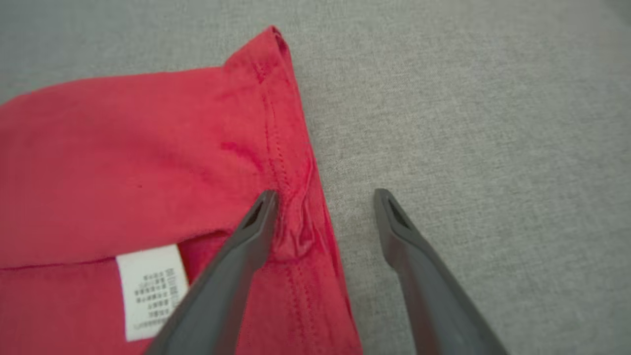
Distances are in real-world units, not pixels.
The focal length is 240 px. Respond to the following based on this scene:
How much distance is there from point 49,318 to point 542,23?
30.2 cm

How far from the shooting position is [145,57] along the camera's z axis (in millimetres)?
145

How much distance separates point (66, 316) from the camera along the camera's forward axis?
9.1cm

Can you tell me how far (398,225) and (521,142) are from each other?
0.265ft

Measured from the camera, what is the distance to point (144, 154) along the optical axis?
0.364ft

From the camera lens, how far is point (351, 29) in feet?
0.479

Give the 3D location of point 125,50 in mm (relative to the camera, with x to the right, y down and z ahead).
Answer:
(-120, -80, 149)

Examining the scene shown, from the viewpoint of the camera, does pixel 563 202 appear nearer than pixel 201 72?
Yes

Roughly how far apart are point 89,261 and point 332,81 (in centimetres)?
13.7

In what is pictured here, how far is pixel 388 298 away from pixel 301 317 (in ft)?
0.108

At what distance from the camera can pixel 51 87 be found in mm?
122

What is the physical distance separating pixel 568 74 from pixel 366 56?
11.3cm

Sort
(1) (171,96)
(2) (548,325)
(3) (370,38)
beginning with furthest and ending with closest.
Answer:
(3) (370,38) → (1) (171,96) → (2) (548,325)

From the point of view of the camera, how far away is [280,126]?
0.363 ft

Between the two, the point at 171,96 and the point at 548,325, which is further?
the point at 171,96

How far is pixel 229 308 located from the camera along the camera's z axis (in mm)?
62

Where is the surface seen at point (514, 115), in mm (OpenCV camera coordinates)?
(99, -30, 118)

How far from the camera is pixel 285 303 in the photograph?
0.091 metres

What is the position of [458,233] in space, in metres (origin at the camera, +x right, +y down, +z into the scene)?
(0.058, 0.023, 0.097)

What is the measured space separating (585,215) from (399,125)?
0.087 meters

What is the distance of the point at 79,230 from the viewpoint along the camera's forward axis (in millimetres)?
98

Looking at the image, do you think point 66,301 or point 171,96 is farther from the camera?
point 171,96

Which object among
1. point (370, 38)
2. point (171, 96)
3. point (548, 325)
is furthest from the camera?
point (370, 38)
